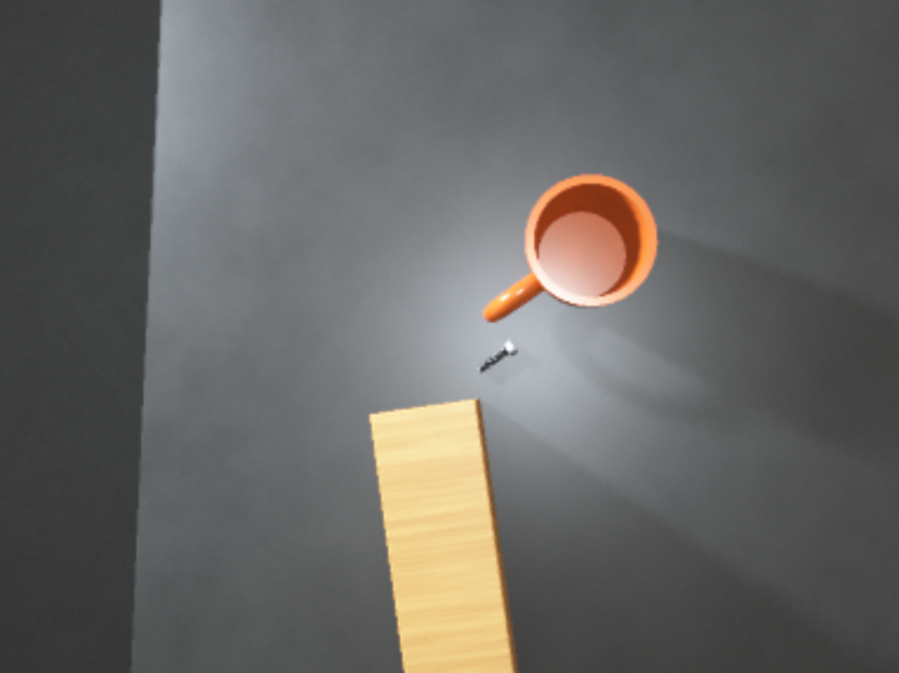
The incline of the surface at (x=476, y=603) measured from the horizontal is 0 degrees.
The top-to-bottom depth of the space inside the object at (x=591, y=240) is 63 millimeters.
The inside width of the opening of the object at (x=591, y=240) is 63 millimeters.
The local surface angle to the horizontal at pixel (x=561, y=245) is 0 degrees.
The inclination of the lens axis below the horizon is 86 degrees.
